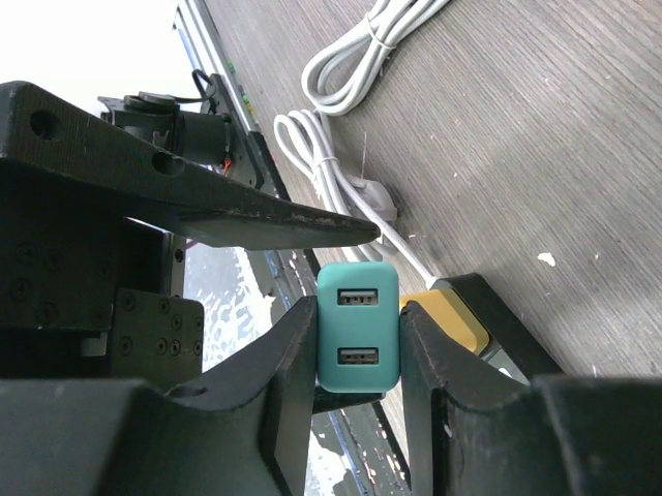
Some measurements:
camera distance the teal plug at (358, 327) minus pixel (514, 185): -11.8 centimeters
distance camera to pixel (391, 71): 33.5 centimeters
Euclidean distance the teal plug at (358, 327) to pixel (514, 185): 16.6 centimeters
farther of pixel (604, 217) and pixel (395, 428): Pixel (395, 428)
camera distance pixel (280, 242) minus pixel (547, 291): -6.1 centimeters
